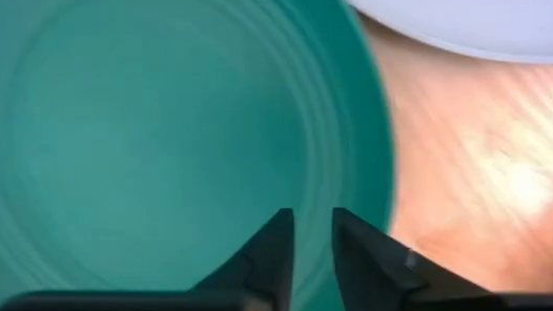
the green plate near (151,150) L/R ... left
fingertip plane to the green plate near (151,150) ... 2.7 in
